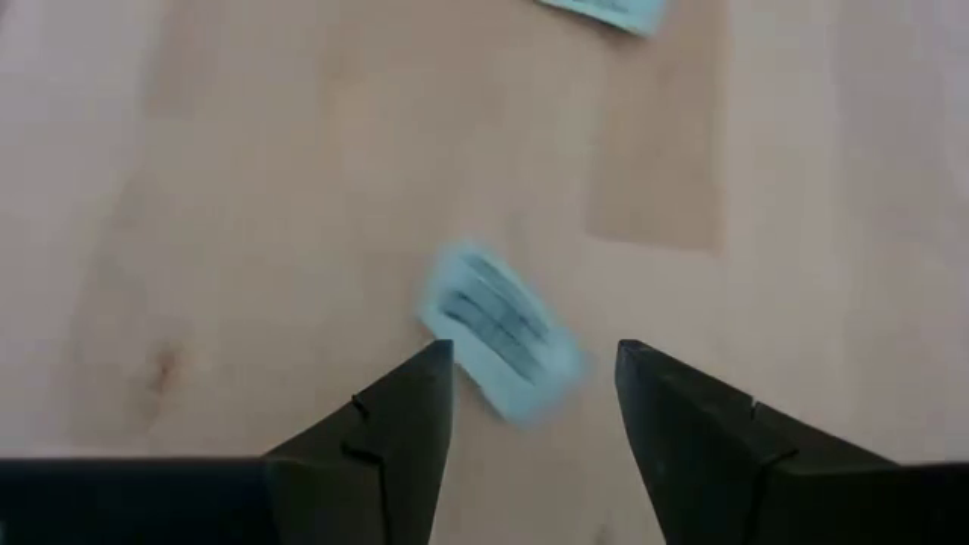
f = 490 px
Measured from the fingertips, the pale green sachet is 0.035 metres away.
